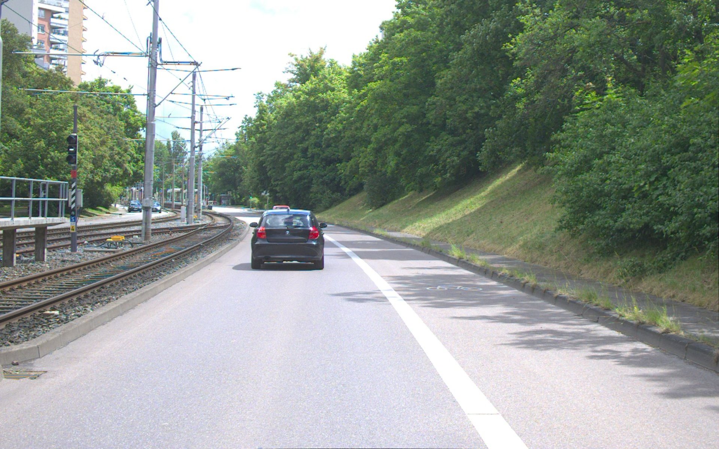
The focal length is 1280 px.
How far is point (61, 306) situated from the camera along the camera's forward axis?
18.5m

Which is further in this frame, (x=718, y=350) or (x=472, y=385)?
(x=718, y=350)

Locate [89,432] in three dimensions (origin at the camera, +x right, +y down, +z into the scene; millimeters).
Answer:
(-1806, 1424, 8658)

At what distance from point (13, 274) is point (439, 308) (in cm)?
1074

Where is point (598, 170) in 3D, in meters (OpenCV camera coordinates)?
(4.89, -1.00, 26.05)

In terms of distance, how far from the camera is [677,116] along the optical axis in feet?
74.3

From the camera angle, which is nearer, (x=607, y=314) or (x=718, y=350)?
(x=718, y=350)

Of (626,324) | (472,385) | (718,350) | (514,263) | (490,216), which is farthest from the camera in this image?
(490,216)

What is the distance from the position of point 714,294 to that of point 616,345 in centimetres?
412

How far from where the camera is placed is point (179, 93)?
52.2 meters

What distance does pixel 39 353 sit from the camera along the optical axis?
12.2 metres

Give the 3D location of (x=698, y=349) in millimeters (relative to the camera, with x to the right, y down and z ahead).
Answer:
(3338, 1256, 12532)

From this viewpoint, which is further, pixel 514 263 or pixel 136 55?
pixel 136 55

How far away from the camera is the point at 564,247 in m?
30.3

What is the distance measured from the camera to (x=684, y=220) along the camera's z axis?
68.6 feet

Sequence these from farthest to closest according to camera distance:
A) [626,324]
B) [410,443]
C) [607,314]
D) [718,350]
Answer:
[607,314], [626,324], [718,350], [410,443]

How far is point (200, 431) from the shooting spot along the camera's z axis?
864 cm

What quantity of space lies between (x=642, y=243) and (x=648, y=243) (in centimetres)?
87

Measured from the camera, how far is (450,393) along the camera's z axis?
413 inches

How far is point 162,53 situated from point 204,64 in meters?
1.75

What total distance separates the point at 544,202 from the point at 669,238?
21.2 m

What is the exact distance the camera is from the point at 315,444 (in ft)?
27.1

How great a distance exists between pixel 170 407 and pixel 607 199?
15.6 m
